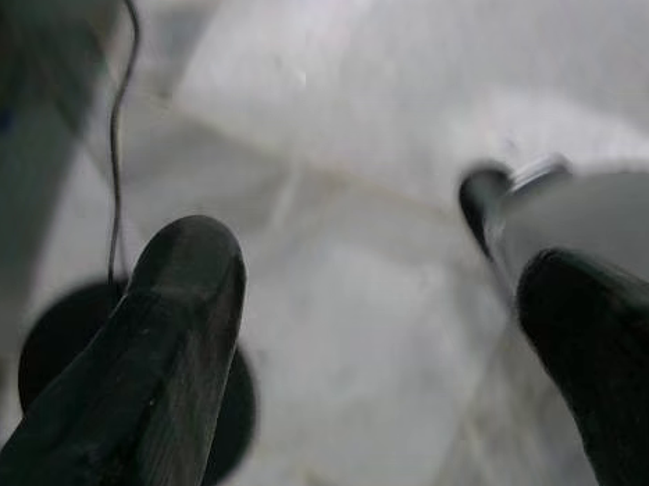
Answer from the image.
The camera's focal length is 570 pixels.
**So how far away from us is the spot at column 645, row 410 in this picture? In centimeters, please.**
Depth: 6.7 centimeters.

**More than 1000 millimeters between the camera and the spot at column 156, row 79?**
No.

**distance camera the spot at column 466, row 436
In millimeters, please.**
That's 636 millimeters.

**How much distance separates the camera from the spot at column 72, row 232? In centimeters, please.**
Roughly 68.6 centimeters.

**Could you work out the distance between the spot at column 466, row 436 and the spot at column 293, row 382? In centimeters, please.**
approx 20.6 centimeters

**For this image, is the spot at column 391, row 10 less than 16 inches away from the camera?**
No.

